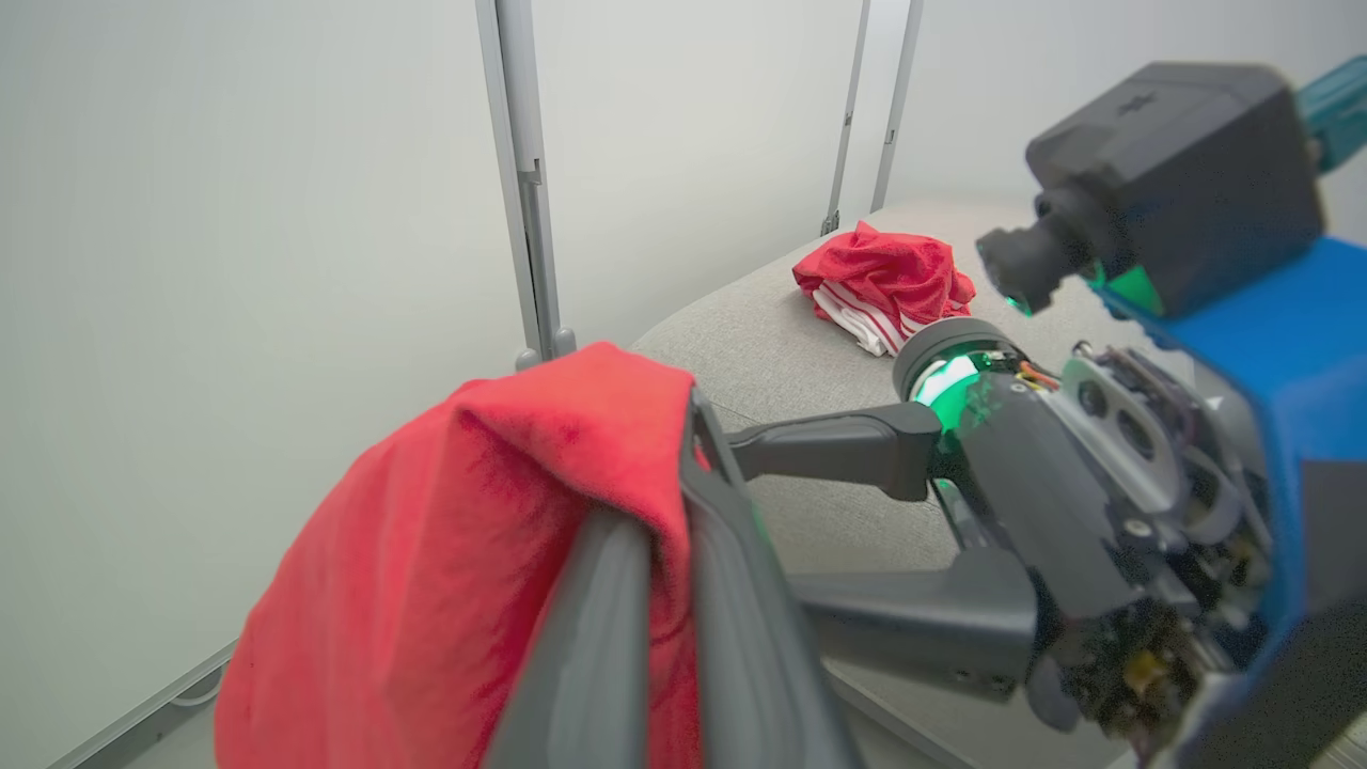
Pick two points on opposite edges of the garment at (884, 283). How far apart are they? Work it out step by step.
Real size ~ 14.5 cm
Edges: (822, 317), (951, 248)
Size in the image = sqrt((951 - 822)**2 + (317 - 248)**2) = 146 px
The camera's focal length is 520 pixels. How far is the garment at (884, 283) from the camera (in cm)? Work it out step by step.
Distance from the camera = focal length * real size / size in the image = 520 * 14.5 / 146 = 51.6 cm
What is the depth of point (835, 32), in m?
1.232
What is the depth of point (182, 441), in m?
0.467
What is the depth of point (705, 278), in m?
1.145
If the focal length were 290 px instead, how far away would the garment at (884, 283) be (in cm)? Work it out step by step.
Distance from the camera = focal length * real size / size in the image = 290 * 14.5 / 146 = 28.8 cm
